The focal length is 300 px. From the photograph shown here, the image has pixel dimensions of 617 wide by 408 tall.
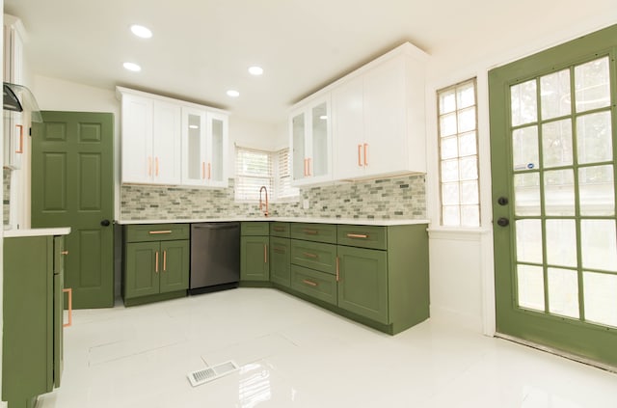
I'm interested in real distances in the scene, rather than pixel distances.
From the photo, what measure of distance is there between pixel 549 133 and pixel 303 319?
2415mm

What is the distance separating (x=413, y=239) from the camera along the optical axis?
8.54 ft

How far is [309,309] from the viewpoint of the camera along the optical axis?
118 inches

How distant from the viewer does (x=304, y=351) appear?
6.83 feet

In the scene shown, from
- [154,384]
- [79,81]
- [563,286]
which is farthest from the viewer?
[79,81]

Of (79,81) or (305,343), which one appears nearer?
(305,343)

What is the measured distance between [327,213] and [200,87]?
2.23 m

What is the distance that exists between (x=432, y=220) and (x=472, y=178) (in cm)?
50

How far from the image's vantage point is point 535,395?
156cm

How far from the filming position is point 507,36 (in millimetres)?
2289

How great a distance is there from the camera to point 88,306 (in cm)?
310

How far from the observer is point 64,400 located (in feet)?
5.09

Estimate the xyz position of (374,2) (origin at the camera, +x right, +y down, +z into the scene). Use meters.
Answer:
(0.48, -1.46, 2.14)

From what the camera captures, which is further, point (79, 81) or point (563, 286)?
point (79, 81)

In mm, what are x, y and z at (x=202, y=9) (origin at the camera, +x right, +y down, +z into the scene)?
(-792, -1460, 2213)

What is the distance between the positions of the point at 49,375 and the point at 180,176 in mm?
2599

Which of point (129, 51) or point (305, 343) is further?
point (129, 51)

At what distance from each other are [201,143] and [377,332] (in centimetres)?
312

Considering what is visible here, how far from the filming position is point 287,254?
349cm

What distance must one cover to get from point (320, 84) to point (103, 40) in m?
2.14

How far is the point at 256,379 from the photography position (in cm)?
173

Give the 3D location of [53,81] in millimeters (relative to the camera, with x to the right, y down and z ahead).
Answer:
(-2879, -1382, 3332)

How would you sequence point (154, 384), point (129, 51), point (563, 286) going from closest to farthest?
point (154, 384) < point (563, 286) < point (129, 51)
